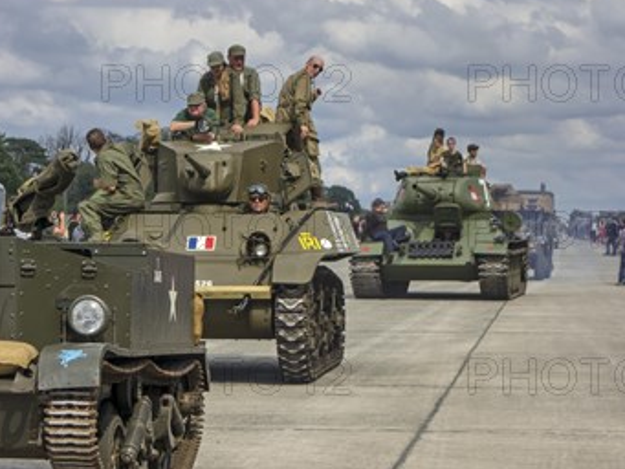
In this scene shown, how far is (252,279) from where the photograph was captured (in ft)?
57.1

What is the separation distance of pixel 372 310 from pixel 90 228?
14.9m

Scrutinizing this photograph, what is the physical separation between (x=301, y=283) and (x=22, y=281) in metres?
7.51

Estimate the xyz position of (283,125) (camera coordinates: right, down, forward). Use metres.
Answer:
(-0.33, -1.24, 19.83)

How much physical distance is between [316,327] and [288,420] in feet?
12.3

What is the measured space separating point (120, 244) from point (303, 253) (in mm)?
7543

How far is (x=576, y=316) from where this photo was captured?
29076 millimetres

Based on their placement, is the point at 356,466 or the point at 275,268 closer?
the point at 356,466

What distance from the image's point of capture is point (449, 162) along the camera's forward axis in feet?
116

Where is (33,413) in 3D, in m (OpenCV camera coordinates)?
(-1.43, 0.92, 8.89)

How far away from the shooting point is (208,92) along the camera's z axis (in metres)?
20.0

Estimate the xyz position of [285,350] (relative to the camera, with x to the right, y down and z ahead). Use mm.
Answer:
(-267, 1130, 16881)

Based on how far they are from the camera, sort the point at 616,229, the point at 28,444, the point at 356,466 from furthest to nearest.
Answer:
the point at 616,229 → the point at 356,466 → the point at 28,444

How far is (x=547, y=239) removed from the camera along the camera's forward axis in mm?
57574

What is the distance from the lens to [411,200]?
34508 mm

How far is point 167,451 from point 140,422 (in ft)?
2.86

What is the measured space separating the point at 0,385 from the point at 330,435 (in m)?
4.62

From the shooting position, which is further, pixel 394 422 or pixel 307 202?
pixel 307 202

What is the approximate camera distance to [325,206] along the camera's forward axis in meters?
19.1

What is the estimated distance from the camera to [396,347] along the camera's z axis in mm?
21822

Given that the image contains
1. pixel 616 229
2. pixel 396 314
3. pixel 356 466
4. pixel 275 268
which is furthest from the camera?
pixel 616 229

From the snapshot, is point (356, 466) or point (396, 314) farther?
point (396, 314)

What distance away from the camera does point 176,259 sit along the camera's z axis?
36.1ft
